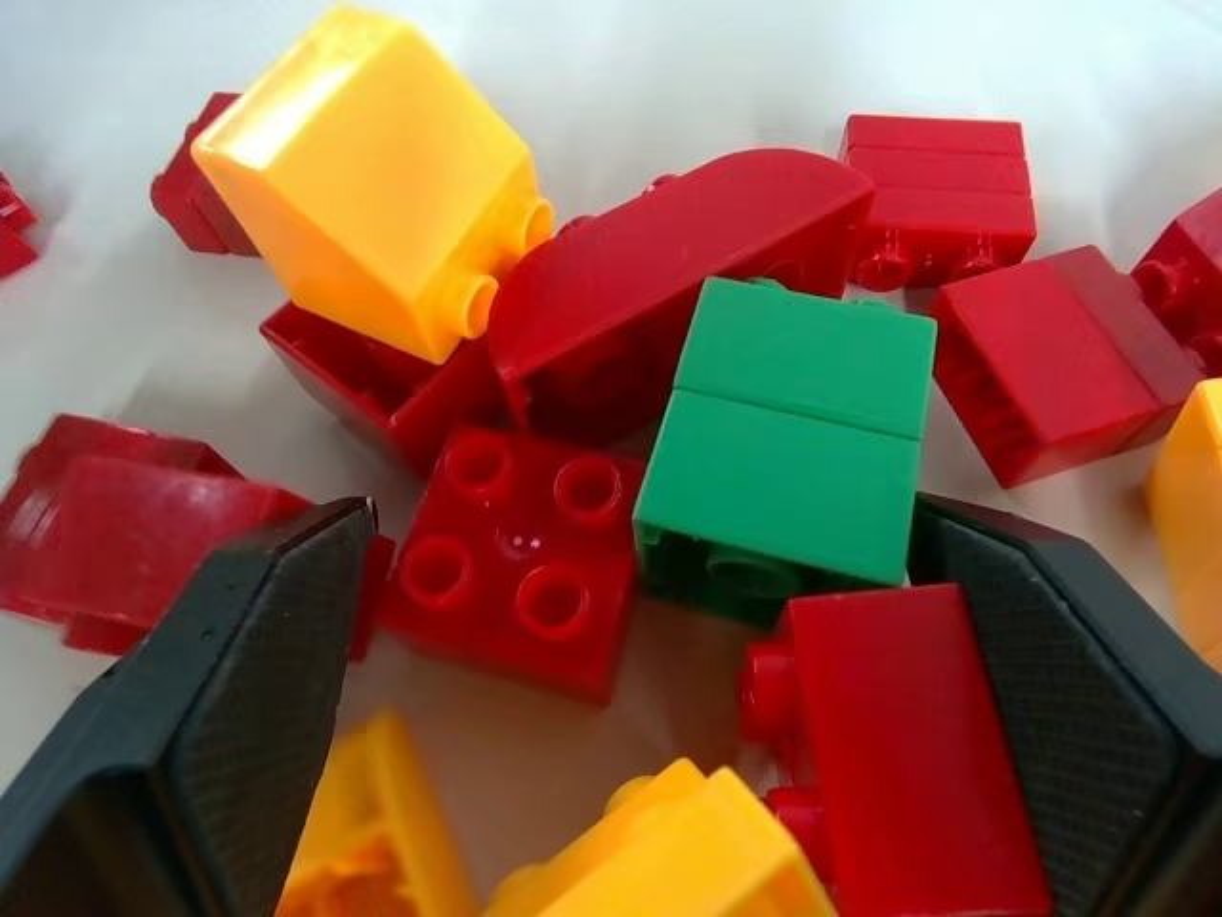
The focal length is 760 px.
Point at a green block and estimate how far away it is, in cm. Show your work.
Pixel: (850, 363)
Edges: (692, 327), (931, 379)
Span in the image = √((931 - 692)² + (379 - 327)²) = 245 px
Actual span ≈ 3.1 cm
Distance from the camera = focal length · actual span / span in the image = 760 · 3.1 / 245 = 9.6 cm
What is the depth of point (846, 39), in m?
0.173
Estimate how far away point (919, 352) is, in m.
0.096
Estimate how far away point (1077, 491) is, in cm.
11.6
